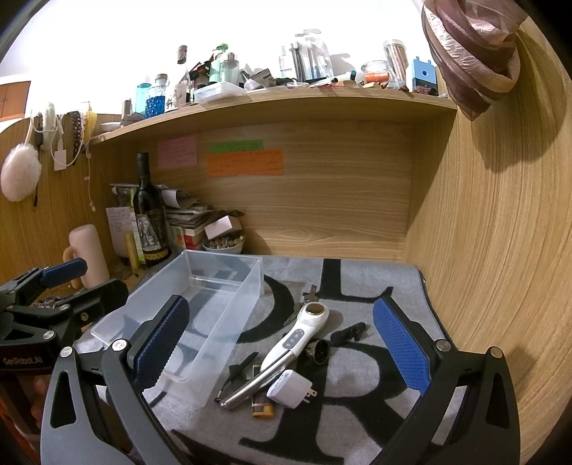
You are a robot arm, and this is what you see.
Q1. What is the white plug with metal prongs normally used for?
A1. It is normally used to connect an electrical device to a power outlet.

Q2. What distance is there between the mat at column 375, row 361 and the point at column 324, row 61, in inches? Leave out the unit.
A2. 22

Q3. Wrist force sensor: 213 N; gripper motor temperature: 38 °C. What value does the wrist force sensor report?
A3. It reports 213 N.

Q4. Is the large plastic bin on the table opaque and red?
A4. No, the large plastic bin is clear and colourless.

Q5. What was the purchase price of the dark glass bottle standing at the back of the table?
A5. The photo cannot show that.

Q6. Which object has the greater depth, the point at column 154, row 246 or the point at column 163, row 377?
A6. point at column 154, row 246

